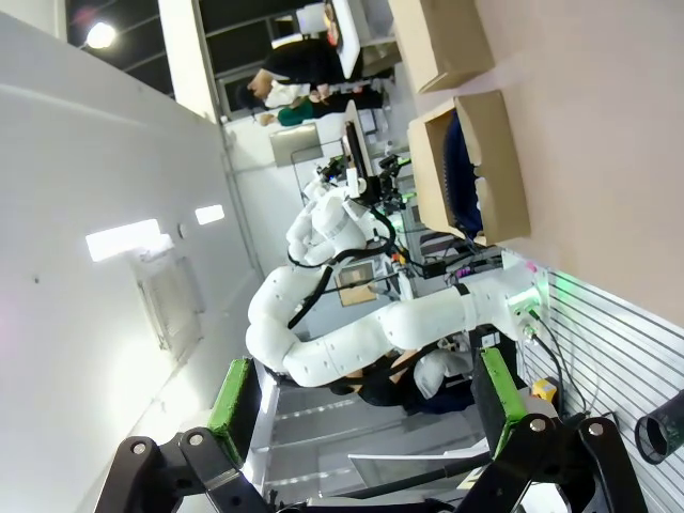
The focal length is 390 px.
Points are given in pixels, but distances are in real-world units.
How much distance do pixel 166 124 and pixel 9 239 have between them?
268.1cm

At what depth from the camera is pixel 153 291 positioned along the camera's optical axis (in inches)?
108.24

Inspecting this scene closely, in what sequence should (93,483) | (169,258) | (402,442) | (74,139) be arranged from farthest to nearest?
(402,442) > (169,258) > (74,139) > (93,483)

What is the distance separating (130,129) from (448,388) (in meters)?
3.349

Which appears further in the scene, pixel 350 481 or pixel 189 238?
pixel 189 238

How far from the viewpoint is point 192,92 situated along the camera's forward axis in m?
5.279

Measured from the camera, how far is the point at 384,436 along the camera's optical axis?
3.717 metres

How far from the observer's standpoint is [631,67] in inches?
10.50

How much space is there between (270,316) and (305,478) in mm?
3104

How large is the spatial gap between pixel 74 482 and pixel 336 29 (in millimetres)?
2706

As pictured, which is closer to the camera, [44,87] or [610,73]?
[610,73]

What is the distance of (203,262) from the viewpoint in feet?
13.218

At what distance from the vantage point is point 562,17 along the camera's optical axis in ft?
1.088

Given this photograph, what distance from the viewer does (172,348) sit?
2827 mm

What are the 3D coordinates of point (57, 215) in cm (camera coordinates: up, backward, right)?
(27.1, -174.7, -157.8)

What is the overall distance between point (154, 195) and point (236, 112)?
123.74 inches

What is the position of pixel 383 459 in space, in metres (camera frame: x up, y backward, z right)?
(-0.476, -0.870, 0.101)

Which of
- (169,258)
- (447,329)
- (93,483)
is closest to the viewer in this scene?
(447,329)

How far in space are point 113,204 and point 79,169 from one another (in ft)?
1.420

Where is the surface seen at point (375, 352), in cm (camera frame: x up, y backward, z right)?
(-20.4, -89.1, 7.8)

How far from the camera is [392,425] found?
3856mm

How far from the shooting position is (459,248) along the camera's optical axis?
2.774m

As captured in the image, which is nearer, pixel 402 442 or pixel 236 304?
pixel 402 442
